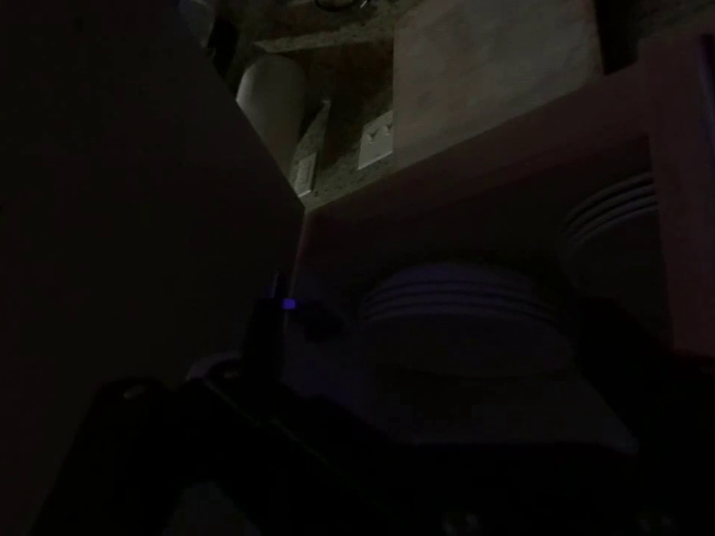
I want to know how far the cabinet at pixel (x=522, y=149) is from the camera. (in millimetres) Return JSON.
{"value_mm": 435}

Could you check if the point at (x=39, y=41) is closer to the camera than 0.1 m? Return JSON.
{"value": false}

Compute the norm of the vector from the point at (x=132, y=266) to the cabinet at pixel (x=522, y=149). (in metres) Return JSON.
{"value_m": 0.31}

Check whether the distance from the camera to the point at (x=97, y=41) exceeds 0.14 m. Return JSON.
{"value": true}

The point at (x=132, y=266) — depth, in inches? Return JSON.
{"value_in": 15}

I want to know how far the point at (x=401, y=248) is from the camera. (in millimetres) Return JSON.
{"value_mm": 563}

